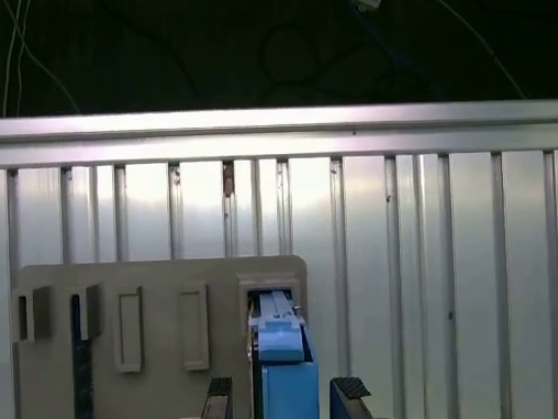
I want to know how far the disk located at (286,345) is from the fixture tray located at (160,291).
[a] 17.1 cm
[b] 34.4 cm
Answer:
[a] 17.1 cm
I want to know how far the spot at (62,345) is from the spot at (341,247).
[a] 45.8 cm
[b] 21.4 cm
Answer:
[b] 21.4 cm
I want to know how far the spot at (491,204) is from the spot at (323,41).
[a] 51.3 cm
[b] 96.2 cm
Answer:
[b] 96.2 cm
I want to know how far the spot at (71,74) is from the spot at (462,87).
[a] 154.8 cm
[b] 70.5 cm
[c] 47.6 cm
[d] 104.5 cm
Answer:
[d] 104.5 cm
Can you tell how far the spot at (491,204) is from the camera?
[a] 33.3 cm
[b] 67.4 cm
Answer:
[a] 33.3 cm
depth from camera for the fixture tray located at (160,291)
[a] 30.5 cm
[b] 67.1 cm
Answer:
[a] 30.5 cm
